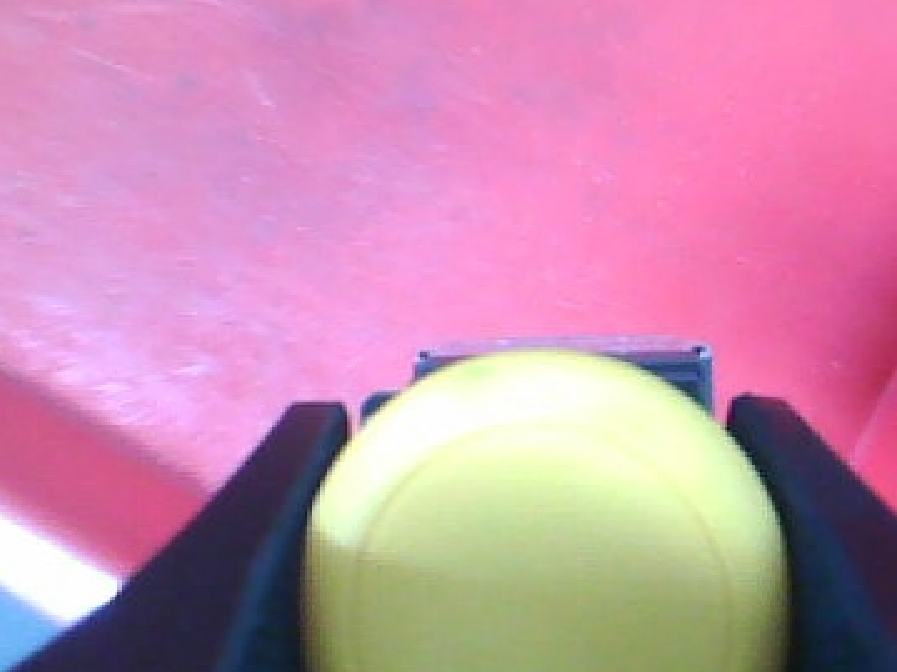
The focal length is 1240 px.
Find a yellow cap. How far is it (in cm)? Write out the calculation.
Location: (545, 568)
Edges: (306, 588), (785, 588)
Apparent size = 785 - 306 = 479 px
True size ≈ 3.5 cm
Distance = focal length × true size / apparent size = 1240 × 3.5 / 479 = 9.1 cm
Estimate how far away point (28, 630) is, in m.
0.266
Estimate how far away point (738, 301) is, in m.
0.258
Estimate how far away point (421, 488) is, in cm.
9.3
